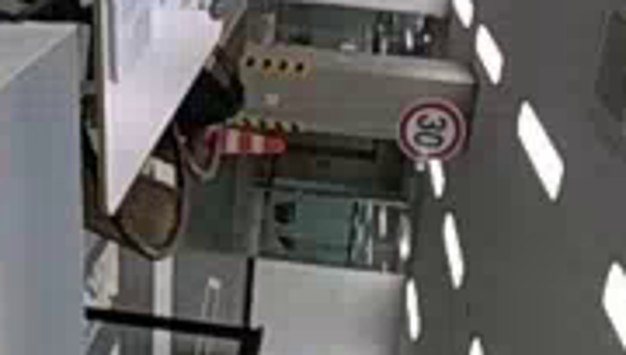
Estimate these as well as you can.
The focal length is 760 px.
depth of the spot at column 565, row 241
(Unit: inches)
Estimated at 204.9 in.
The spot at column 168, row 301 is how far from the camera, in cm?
Roughly 583.7 cm.
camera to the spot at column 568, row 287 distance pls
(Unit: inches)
201.3 in from the camera.
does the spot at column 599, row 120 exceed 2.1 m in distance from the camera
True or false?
True
